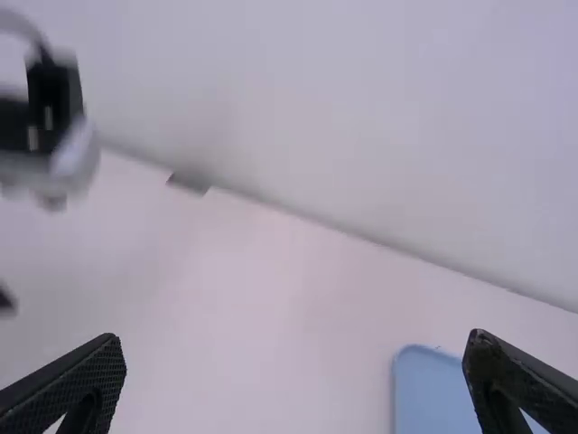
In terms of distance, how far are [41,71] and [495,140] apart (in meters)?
0.485

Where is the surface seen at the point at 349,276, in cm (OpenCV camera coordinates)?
(8.4, 7.8, 50.4)

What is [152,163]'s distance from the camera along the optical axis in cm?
61.5

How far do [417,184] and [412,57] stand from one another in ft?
0.584

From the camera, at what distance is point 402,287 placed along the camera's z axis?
51.4 cm

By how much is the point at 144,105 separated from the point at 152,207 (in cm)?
17.0

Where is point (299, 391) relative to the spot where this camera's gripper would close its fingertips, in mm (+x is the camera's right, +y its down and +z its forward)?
(9, 139, 267)

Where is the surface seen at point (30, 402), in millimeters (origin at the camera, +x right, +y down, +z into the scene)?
(-47, 33, 63)

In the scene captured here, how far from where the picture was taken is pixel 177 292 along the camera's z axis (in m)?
0.413

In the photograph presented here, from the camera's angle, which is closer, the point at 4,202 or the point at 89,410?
the point at 89,410

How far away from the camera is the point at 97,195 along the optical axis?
0.500 m

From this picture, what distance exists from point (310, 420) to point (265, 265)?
0.200m

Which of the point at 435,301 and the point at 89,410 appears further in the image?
the point at 435,301

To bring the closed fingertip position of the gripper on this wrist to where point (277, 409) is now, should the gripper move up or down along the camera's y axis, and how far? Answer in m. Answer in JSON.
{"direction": "down", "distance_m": 0.148}

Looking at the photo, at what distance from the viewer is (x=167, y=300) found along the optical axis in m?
0.401

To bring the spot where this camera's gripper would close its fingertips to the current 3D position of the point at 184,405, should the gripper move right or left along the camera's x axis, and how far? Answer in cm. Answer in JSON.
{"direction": "left", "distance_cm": 9.8}

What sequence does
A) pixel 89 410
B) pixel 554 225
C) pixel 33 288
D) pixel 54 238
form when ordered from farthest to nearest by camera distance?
1. pixel 554 225
2. pixel 54 238
3. pixel 33 288
4. pixel 89 410

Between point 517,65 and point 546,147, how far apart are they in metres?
0.116

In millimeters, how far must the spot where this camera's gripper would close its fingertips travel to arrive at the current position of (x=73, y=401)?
51

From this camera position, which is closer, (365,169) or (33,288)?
(33,288)

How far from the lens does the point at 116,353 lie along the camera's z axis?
0.093 metres

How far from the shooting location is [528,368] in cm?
7.0

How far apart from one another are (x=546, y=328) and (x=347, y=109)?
0.440 meters

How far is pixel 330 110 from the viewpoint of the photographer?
489 mm

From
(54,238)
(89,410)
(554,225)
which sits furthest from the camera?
(554,225)

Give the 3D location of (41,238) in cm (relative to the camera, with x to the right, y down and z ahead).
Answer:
(-29.9, 2.0, 42.1)

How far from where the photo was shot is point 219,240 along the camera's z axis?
49.6cm
